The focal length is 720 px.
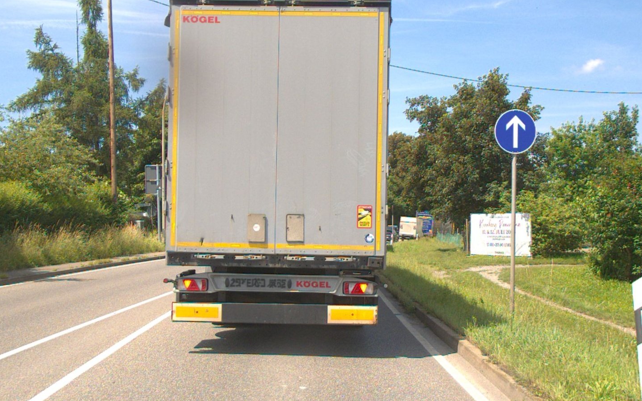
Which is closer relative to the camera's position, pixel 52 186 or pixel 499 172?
pixel 52 186

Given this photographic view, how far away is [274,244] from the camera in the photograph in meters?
8.21

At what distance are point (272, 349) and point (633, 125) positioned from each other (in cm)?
4232

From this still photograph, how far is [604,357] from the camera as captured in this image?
7143mm

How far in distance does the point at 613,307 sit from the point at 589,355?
8.62 metres

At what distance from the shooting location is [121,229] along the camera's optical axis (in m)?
32.8

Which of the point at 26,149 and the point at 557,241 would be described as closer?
the point at 26,149

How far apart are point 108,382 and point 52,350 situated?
6.45 ft

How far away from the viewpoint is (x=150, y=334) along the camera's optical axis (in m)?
9.70

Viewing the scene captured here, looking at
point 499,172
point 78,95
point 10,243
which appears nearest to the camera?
point 10,243

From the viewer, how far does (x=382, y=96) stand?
829cm

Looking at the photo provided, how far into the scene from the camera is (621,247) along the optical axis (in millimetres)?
20744

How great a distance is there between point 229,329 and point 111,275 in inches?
435

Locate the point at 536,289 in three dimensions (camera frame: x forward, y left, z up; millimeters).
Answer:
(18968, -5621, -2218)

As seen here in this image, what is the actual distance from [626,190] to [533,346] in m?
11.7

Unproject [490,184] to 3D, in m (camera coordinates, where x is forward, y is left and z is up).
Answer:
(34.81, -8.11, 0.72)

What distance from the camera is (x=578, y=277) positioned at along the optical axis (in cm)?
2125

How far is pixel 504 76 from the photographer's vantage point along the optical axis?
119 ft

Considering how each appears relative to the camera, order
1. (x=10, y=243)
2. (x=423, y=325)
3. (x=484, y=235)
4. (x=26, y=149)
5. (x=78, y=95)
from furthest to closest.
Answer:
(x=78, y=95)
(x=484, y=235)
(x=26, y=149)
(x=10, y=243)
(x=423, y=325)

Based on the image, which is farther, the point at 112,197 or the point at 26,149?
the point at 112,197

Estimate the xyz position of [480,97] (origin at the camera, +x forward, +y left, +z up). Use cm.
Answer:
(3652, -797, 489)

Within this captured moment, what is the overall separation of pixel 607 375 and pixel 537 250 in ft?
81.3

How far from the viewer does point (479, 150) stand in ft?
118
